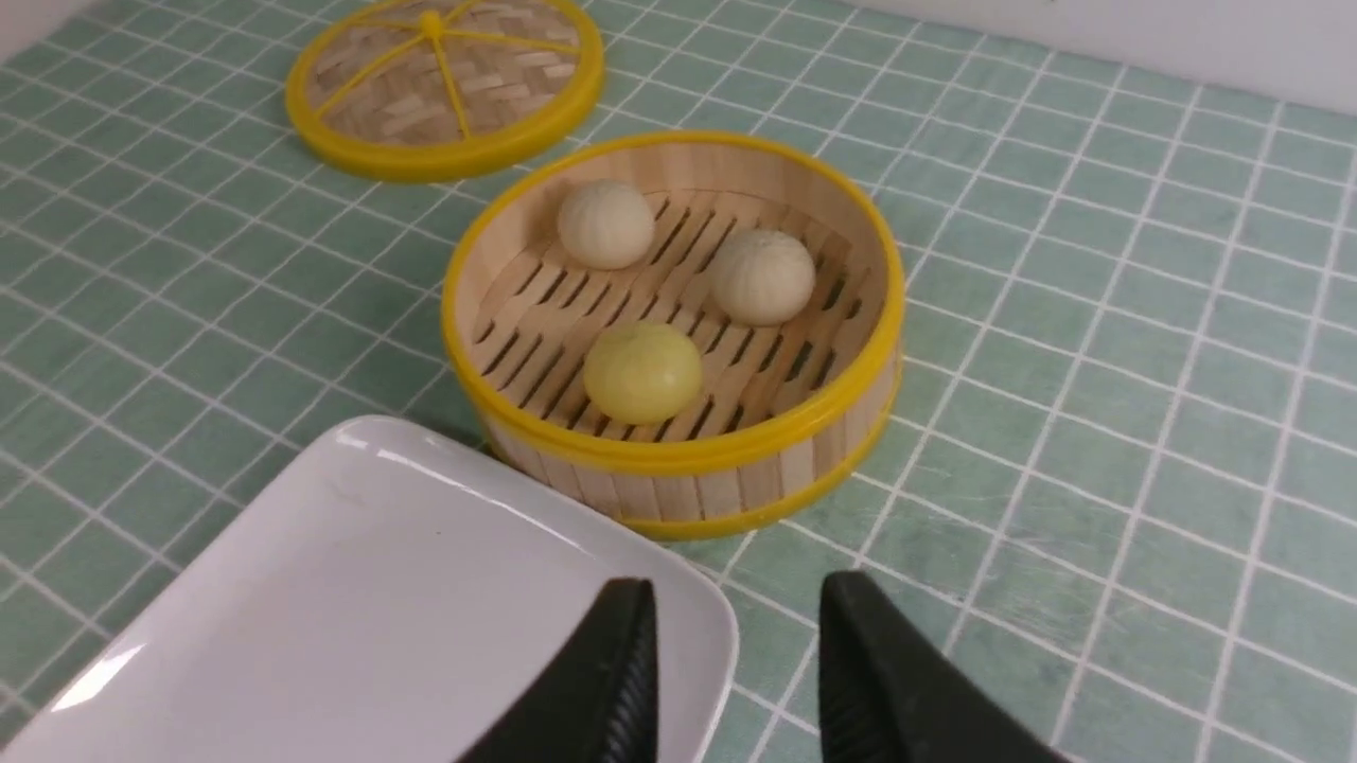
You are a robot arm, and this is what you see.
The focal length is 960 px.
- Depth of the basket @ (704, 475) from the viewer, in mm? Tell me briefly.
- Measured from the camera, the basket @ (704, 475) is 401 millimetres away.
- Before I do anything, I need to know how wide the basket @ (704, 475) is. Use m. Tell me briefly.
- The basket @ (704, 475) has a width of 0.209 metres.
